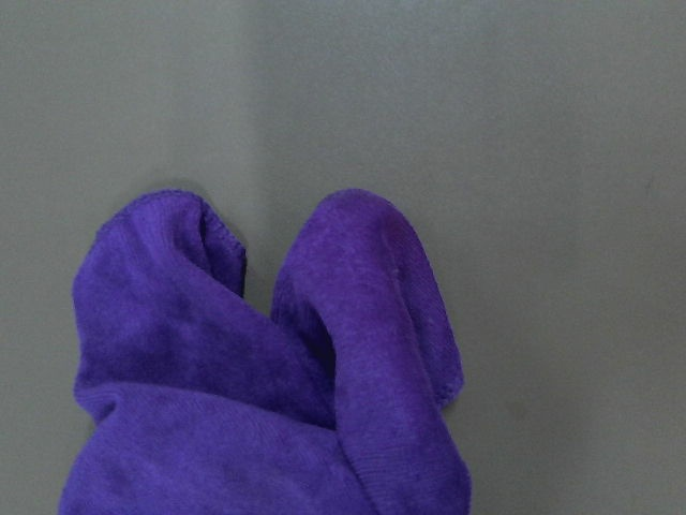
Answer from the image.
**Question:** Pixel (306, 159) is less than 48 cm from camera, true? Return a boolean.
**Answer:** true

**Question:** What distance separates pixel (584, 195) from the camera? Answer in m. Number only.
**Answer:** 0.188

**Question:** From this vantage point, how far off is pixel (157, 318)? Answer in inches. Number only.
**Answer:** 7.4

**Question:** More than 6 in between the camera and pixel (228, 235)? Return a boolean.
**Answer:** true

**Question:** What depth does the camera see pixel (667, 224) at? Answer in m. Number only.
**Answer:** 0.186

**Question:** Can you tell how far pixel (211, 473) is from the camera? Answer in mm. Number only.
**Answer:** 162

